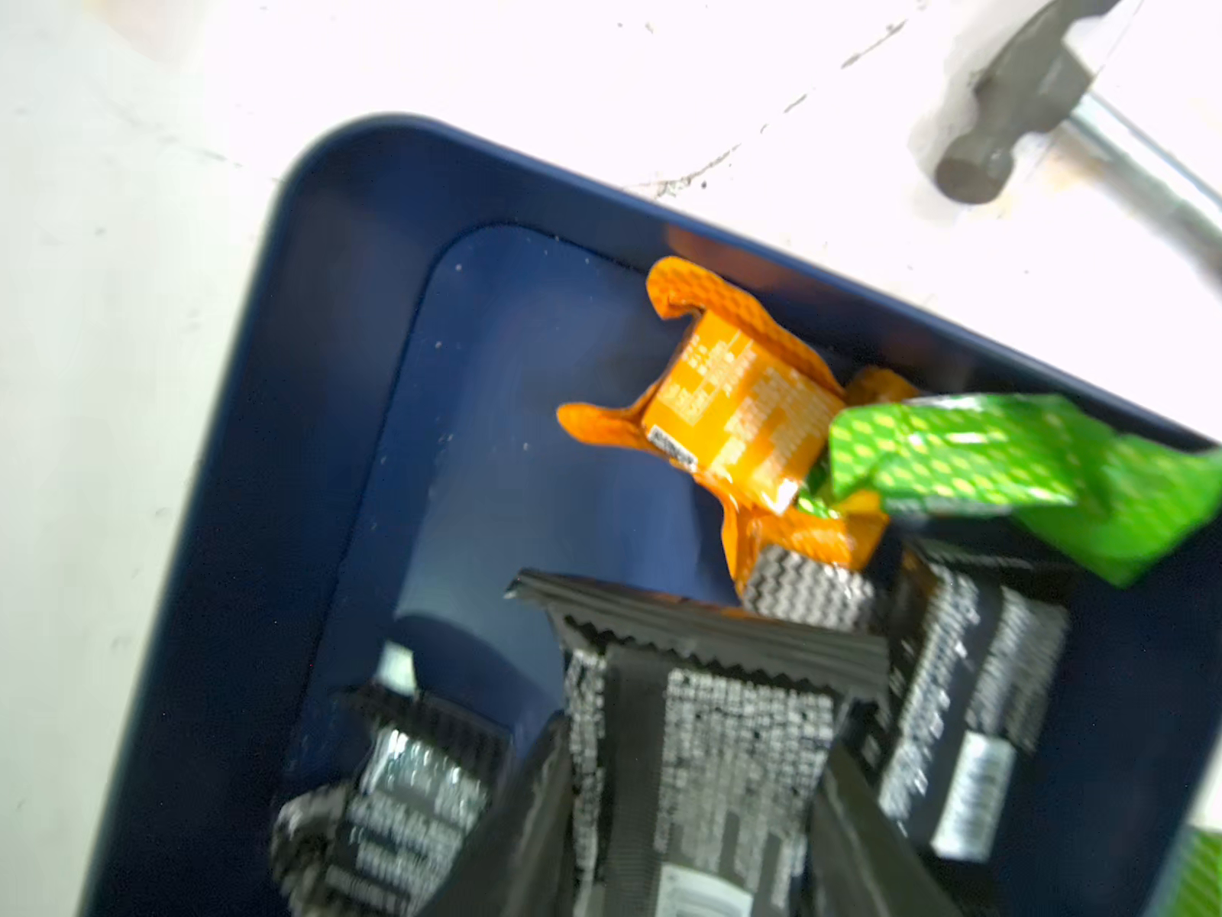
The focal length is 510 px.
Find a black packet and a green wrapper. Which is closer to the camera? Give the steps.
Black packet: at (950, 740), depth ≈ 11.8 cm
Green wrapper: at (1103, 491), depth ≈ 9.8 cm
Depths: 9.8 < 11.8
Closer to the camera: green wrapper
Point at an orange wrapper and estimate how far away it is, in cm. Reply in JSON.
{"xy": [736, 412], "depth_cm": 12.2}
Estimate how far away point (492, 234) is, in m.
0.136
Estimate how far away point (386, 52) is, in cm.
13.4
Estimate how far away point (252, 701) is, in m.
0.118
